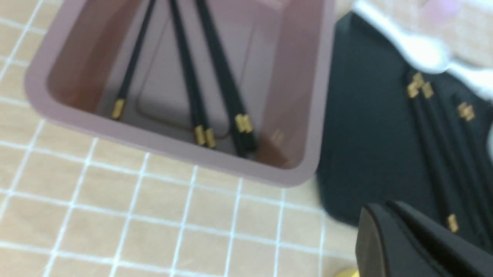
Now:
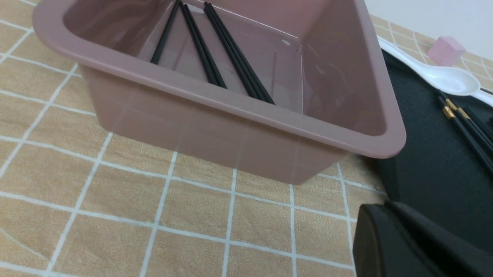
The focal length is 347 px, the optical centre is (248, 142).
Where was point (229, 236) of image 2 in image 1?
[184, 221]
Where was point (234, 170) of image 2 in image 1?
[195, 164]
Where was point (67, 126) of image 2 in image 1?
[61, 132]
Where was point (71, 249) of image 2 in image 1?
[70, 234]
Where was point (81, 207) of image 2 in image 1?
[75, 202]
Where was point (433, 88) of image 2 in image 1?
[405, 63]
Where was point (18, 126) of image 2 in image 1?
[24, 135]
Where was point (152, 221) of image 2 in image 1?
[127, 210]
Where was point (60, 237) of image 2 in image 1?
[62, 225]
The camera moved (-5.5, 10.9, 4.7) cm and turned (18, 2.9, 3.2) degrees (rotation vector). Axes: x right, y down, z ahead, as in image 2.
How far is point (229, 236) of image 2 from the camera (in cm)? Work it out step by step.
Match in image 1: (184, 221)
Lens distortion: small
Without the rotation = (184, 221) rotated by (-18, -2.9, -3.2) degrees = (164, 356)
Shift in y = 356 - 236 = 120 px
Pixels from centre = 356 - 142 = 214 px
Depth = (focal length · move down - pixels from centre · move ahead) / shift = (347 · 10.9 - 214 · 4.7) / 120 = (3782.3 - 1005.8) / 120 = 2776.5 / 120 = 23.1 cm
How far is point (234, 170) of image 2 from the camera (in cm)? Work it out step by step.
Match in image 1: (195, 164)
Lens distortion: small
Without the rotation = (195, 164) rotated by (-18, -2.9, -3.2) degrees = (177, 284)
Shift in y = 284 - 170 = 114 px
Pixels from centre = 284 - 142 = 142 px
Depth = (focal length · move down - pixels from centre · move ahead) / shift = (347 · 10.9 - 142 · 4.7) / 114 = (3782.3 - 667.4) / 114 = 3114.9 / 114 = 27.3 cm
